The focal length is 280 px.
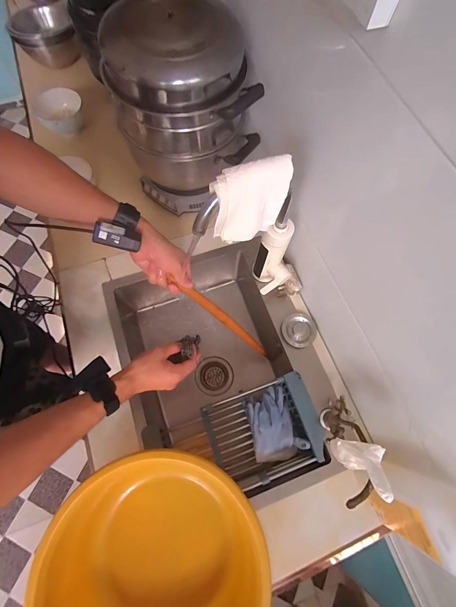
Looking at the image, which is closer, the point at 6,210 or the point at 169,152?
the point at 169,152

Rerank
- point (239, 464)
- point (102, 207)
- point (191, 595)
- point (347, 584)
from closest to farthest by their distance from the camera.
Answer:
point (102, 207) → point (191, 595) → point (239, 464) → point (347, 584)

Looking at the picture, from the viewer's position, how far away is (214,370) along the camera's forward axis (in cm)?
88.0

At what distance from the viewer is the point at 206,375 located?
2.876 ft

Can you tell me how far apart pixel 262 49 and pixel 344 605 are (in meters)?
1.735

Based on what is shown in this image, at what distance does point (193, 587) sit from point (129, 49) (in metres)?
0.941

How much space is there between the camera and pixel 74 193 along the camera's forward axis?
1.376 feet

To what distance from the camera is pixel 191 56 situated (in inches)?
18.85

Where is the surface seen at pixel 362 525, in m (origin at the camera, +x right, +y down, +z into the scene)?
(0.260, 0.430, 0.547)

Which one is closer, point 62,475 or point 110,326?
point 110,326

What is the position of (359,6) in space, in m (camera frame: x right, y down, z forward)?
(0.134, -0.303, 0.288)

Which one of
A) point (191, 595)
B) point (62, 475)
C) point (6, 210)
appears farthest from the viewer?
point (6, 210)

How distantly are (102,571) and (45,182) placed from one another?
2.207 ft

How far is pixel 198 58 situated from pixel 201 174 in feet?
0.720

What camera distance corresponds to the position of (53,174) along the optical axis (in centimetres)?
40.0

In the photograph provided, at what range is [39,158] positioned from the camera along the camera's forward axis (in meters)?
0.389

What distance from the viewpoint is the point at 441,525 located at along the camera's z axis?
38.7 centimetres

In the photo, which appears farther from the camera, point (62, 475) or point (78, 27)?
point (62, 475)

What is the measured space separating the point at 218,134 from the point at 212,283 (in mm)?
400

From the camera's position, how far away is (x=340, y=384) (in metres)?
0.659

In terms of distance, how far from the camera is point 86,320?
2.248 ft

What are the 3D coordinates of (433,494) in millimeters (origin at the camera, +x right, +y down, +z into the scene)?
(318, 294, 437)

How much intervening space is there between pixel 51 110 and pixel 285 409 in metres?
1.047
